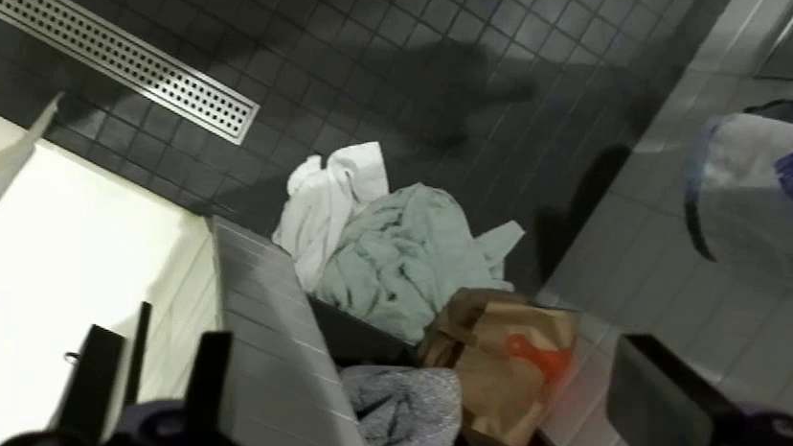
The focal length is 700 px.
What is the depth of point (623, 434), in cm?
15.6
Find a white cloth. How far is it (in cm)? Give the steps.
Location: (330, 188)
Edges: (290, 176), (347, 221)
Span in the image = √((347 - 290)² + (221 - 176)²) = 73 px
Real span ≈ 12.0 cm
Depth = focal length · real span / span in the image = 700 · 12.0 / 73 = 115.1 cm
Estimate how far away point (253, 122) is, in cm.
113.9
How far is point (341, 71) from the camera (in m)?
1.129
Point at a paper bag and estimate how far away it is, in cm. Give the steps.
Location: (497, 337)
Edges: (428, 328), (555, 385)
Span in the image = √((555 - 428)² + (385 - 328)²) = 139 px
Real span ≈ 21.9 cm
Depth = focal length · real span / span in the image = 700 · 21.9 / 139 = 110.3 cm
